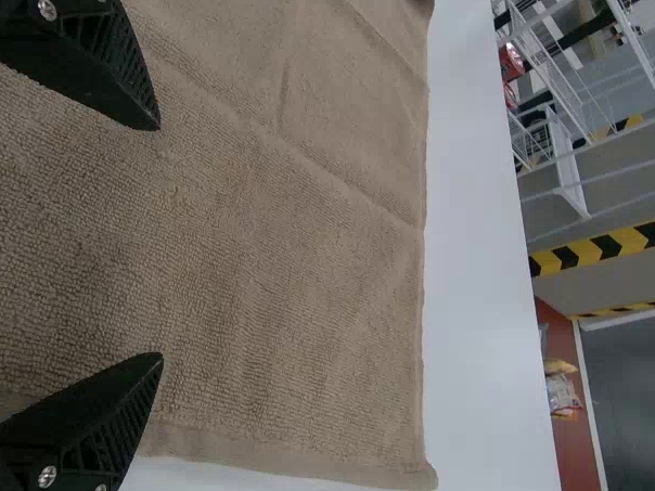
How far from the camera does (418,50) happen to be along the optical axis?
0.472 meters

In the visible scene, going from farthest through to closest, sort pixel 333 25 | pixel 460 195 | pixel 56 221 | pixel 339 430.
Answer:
pixel 460 195 > pixel 333 25 > pixel 339 430 > pixel 56 221

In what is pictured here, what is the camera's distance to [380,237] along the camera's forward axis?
318mm

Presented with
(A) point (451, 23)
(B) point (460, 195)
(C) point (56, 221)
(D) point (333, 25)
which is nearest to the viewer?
(C) point (56, 221)

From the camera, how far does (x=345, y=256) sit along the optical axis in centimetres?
28.7

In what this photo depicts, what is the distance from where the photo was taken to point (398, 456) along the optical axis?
26.5 cm

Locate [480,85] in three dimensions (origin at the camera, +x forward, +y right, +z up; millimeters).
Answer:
(584, 213, 223)

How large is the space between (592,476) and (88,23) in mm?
2960

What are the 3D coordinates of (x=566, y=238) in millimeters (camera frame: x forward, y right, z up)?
(2144, 1214, 33)

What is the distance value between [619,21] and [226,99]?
1.652 m

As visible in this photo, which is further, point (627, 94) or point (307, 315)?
point (627, 94)

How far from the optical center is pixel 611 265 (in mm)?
2092

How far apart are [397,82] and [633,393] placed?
3.815 meters

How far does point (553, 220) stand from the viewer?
86.79 inches

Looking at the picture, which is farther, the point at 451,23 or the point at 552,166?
the point at 552,166

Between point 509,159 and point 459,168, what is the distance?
0.508 feet

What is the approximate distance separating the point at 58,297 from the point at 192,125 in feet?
0.378

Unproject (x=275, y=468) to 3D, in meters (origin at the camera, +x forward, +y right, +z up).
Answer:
(0.212, -0.025, -0.111)

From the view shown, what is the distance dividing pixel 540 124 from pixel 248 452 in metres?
2.295

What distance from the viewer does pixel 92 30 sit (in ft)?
0.368

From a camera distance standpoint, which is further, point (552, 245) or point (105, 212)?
point (552, 245)

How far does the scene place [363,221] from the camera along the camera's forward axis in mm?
311

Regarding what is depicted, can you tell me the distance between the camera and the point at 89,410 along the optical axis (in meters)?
0.114
